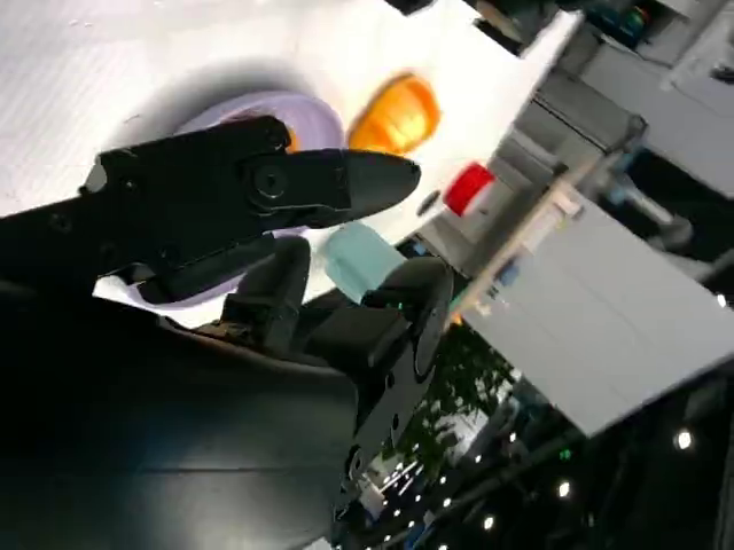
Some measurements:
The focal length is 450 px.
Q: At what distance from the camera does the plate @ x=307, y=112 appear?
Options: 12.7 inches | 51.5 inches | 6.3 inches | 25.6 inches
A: 12.7 inches
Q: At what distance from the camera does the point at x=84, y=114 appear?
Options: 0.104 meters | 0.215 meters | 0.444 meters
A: 0.215 meters
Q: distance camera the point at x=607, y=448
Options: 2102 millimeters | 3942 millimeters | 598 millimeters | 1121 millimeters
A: 3942 millimeters
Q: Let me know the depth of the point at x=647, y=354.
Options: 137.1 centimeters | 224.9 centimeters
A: 224.9 centimeters
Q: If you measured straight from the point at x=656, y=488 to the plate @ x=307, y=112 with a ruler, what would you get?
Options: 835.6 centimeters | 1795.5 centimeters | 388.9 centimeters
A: 388.9 centimeters
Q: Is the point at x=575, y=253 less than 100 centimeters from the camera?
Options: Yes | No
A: No
